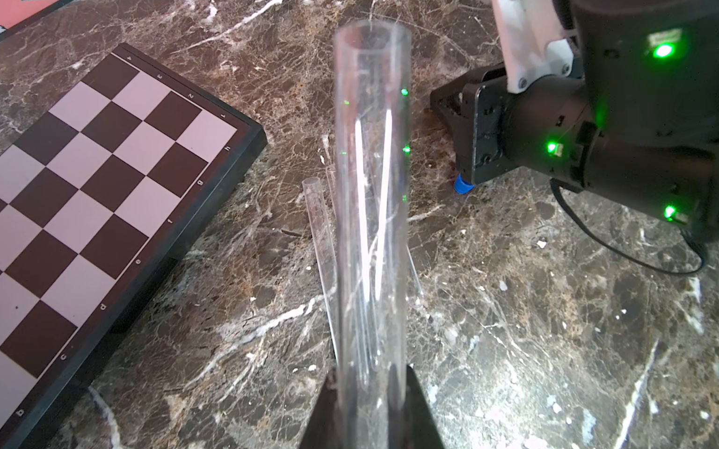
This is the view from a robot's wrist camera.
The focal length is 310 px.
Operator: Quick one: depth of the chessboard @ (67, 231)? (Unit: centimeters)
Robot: 21.9 centimeters
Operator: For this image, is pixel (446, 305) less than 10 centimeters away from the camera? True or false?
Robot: false
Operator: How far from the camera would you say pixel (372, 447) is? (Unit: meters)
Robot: 0.070 meters
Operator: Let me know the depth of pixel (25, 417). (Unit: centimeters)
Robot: 19.2 centimeters
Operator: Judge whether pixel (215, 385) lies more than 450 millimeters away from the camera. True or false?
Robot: false
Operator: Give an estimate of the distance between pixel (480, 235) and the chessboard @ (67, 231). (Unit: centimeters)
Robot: 30.9 centimeters
